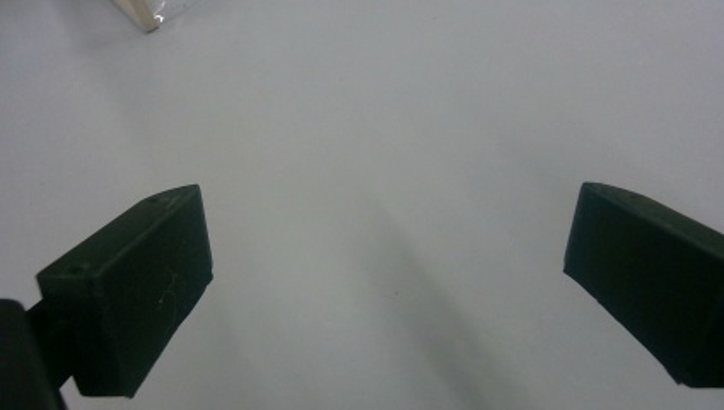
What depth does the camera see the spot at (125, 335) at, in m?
Roughly 0.060 metres
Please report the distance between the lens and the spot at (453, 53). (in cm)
Roughly 23.5 centimetres
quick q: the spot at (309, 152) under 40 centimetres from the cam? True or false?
True
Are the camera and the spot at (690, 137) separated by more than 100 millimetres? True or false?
True
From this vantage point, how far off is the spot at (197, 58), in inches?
Roughly 9.8 inches
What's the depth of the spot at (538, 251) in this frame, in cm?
Roughly 17.1 centimetres
